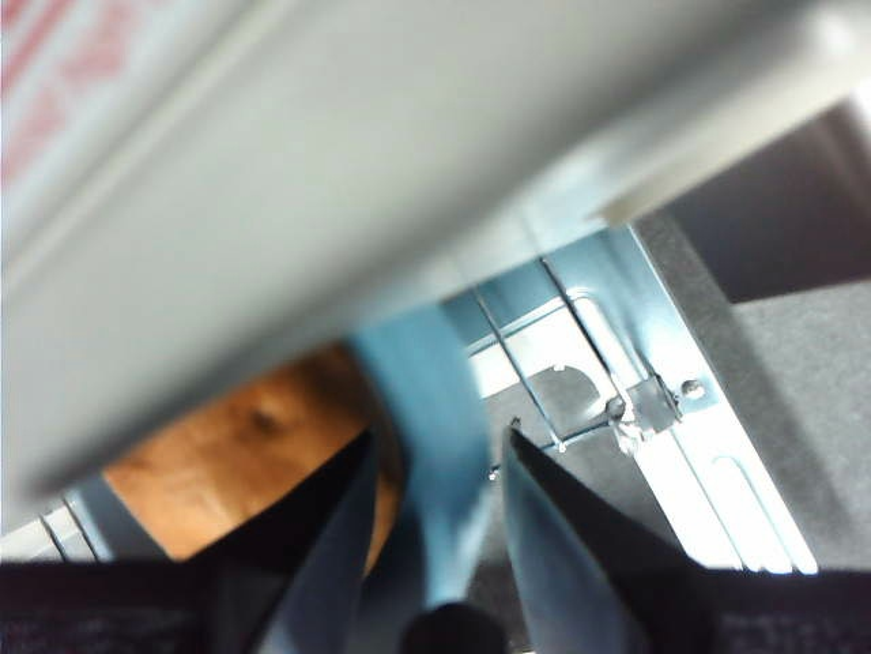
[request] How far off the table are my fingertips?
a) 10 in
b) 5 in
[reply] b
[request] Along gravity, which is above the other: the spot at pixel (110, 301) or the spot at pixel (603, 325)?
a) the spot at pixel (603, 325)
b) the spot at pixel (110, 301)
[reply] b
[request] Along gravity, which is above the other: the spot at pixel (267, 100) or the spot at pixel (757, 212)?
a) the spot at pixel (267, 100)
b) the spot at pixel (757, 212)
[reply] a
